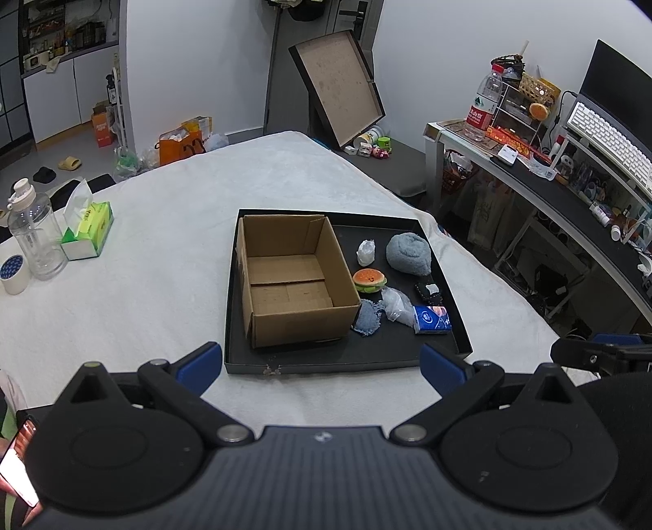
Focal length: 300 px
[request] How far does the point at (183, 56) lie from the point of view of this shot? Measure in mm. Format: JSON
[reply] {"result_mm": 1233}
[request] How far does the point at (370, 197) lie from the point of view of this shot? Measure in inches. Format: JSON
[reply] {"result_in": 31.4}
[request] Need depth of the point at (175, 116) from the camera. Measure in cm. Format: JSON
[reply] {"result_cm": 145.6}
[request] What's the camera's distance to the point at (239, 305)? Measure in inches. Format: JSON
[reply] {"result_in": 19.7}
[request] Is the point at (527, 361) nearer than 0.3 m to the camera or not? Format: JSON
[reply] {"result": false}
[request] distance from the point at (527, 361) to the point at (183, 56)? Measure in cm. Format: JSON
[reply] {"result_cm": 196.5}
